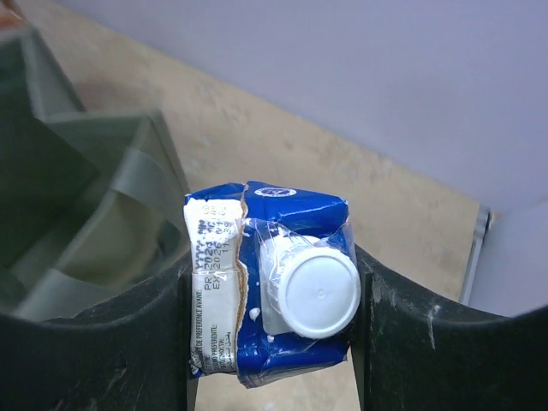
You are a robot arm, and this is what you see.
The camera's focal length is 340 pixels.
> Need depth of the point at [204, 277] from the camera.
Around 10.7 cm
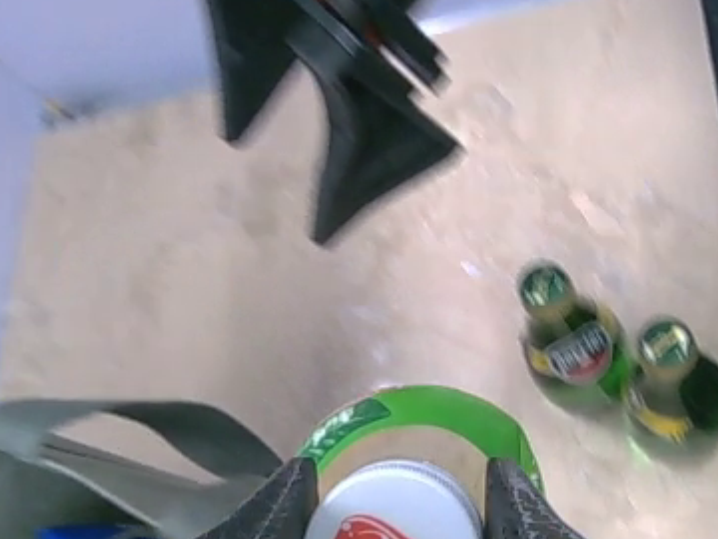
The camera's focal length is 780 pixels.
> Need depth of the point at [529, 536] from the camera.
Around 9.7 cm
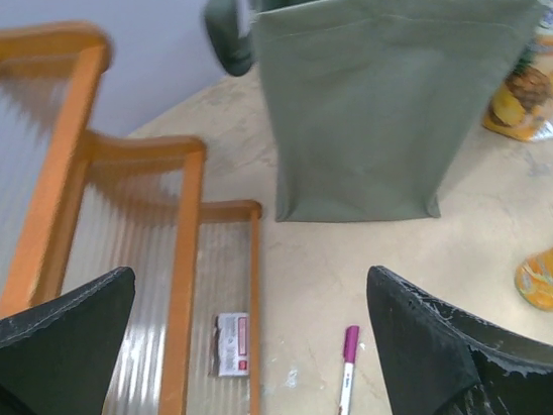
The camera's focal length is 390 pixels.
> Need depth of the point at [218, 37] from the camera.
Around 36.7 cm
